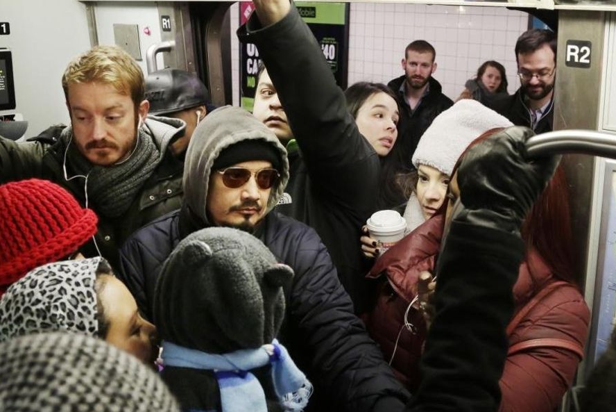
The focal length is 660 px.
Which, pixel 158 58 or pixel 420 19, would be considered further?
pixel 420 19

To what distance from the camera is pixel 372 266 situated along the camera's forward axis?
217 centimetres

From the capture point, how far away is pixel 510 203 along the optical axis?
882mm

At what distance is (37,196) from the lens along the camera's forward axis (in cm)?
158

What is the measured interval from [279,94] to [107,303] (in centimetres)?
80

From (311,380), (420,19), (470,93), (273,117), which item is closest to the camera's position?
(311,380)

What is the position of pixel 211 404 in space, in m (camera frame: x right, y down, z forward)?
(-0.16, 0.33, 1.09)

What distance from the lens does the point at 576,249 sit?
2.26 metres

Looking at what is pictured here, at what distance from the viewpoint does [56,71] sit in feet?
15.3

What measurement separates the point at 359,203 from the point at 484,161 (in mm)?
1145

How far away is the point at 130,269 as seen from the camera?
176cm

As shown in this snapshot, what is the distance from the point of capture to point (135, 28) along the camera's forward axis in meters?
4.16

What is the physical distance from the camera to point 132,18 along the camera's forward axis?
4175mm

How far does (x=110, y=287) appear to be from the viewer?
1157 millimetres

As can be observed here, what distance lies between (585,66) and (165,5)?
2.60m

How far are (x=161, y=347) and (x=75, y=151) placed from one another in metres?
1.26

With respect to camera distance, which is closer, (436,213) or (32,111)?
(436,213)

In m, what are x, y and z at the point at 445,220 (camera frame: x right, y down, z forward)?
(0.39, 0.04, 1.86)

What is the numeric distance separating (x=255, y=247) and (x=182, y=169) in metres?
1.20

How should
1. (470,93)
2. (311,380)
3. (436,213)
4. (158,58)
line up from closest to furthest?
1. (311,380)
2. (436,213)
3. (158,58)
4. (470,93)

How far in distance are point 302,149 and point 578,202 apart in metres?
1.03

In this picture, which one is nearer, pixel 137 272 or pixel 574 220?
pixel 137 272

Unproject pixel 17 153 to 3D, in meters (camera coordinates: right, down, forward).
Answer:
(-1.08, -0.20, 2.43)
